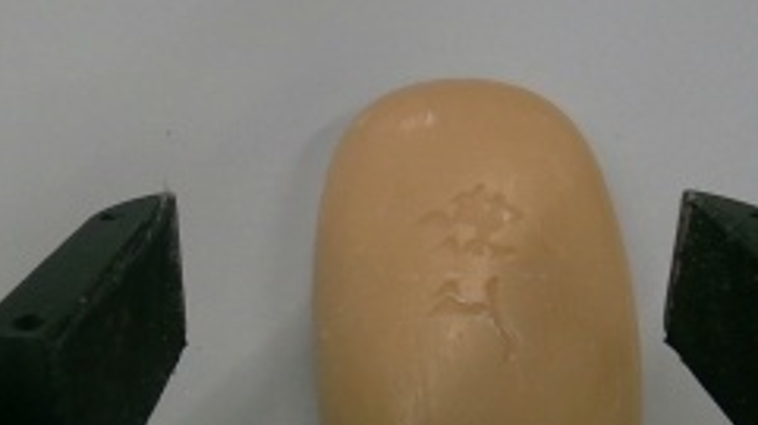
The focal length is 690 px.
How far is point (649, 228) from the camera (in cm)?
14.8
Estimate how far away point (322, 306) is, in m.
0.126
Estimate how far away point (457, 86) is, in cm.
14.2
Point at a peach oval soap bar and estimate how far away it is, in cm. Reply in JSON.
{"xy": [476, 338], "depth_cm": 11.4}
